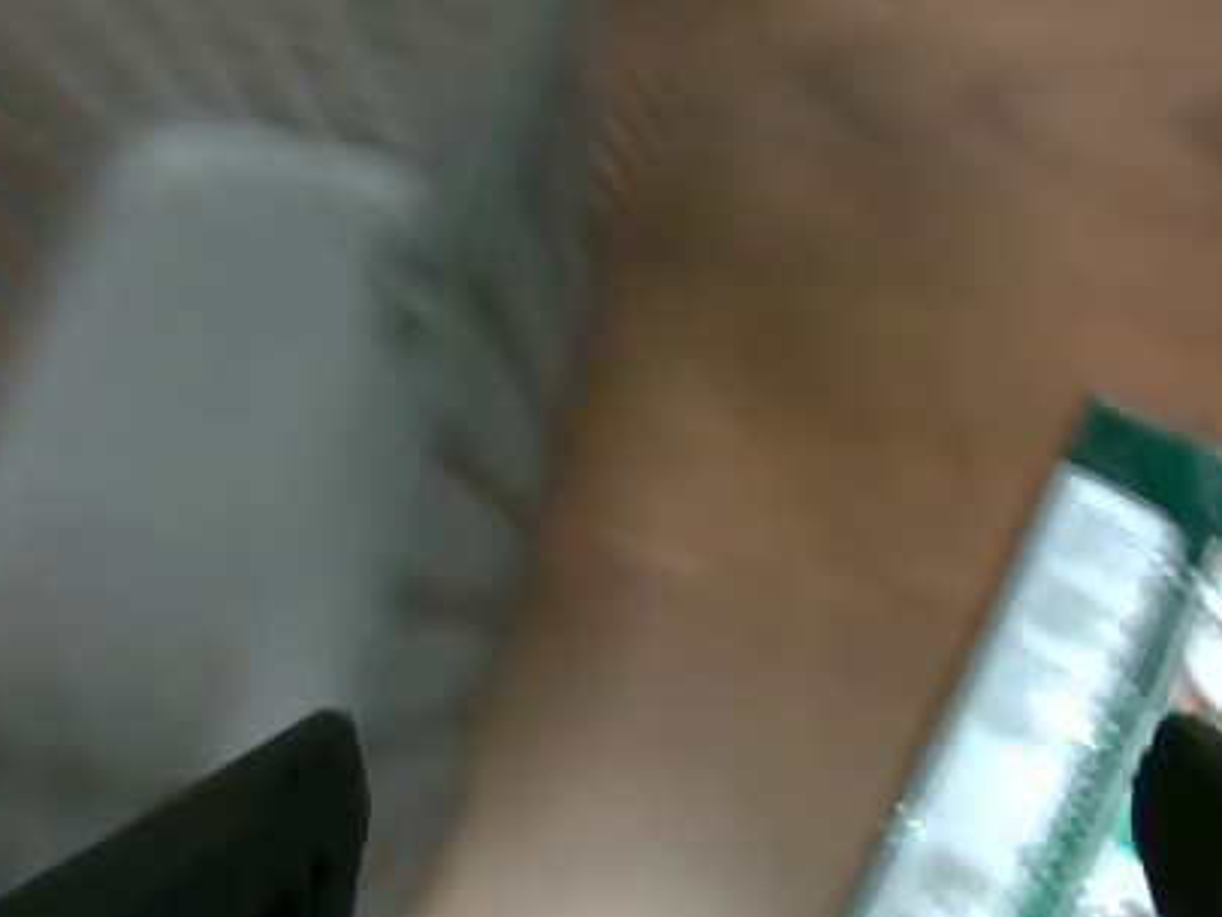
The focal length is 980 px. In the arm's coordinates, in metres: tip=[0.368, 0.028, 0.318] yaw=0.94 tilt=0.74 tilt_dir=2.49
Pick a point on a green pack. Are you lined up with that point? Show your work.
Green pack: pixel (1187, 598)
Spot straight below the gripper: (715, 718)
Offset right in the picture ≈ 0.202 m
Offset up in the picture ≈ 0.051 m
Picture right, in the arm's axes = (cos(yaw), sin(yaw)) = (cos(0.94), sin(0.94)) = (0.590, 0.808)
Picture up, in the arm's axes = (-sin(yaw), cos(yaw)) = (-0.808, 0.590)
Move = offset right × picture right + offset up × picture up = 0.202 × (0.590, 0.808) + 0.051 × (-0.808, 0.590) = (0.078, 0.193) m
New position = tip + move = (0.368, 0.028) + (0.078, 0.193) = (0.446, 0.221) m
Distance to move = √(0.078² + 0.193²) = 0.208 m
Lined up (within 0.02 m)? 0.208 ≥ 0.02, so no
